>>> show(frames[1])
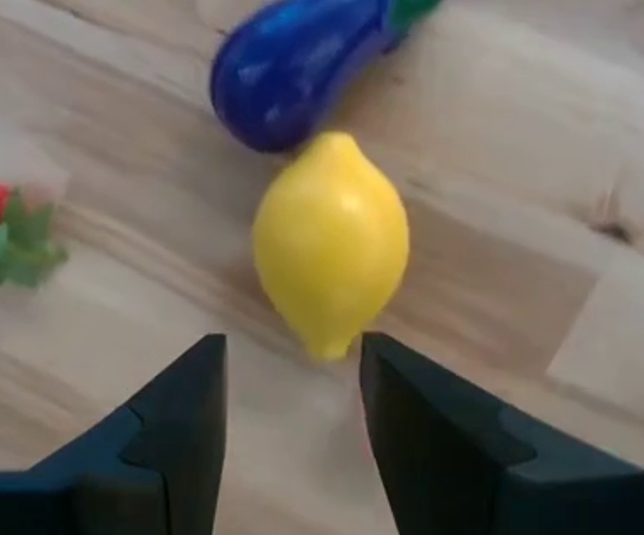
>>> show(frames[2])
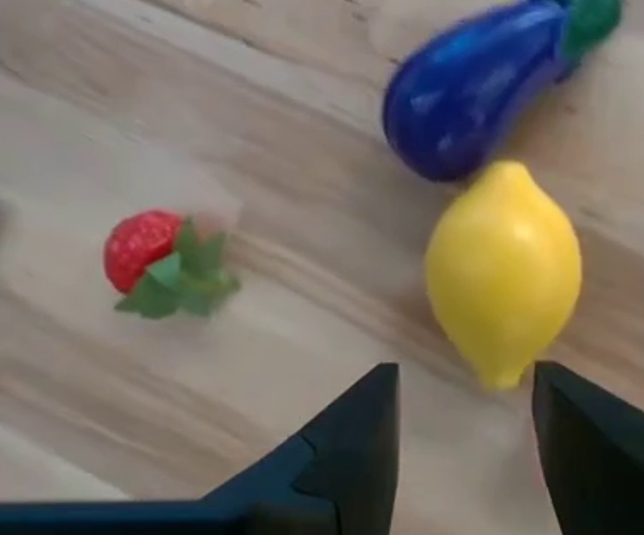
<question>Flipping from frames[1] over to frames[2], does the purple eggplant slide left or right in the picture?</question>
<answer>Right.</answer>
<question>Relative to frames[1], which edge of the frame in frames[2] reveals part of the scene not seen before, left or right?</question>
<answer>Left.</answer>
